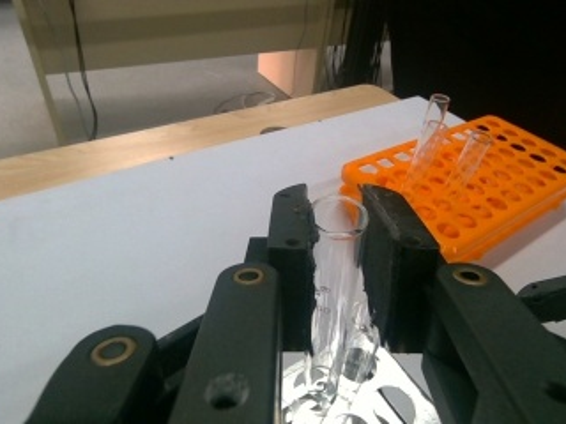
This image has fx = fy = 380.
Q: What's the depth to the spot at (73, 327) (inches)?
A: 10
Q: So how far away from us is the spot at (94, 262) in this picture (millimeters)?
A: 293
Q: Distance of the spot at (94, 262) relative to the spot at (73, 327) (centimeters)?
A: 6
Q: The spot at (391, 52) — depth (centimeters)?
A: 146
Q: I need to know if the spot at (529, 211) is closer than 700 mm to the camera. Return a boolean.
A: True
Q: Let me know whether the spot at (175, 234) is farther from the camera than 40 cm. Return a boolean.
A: False
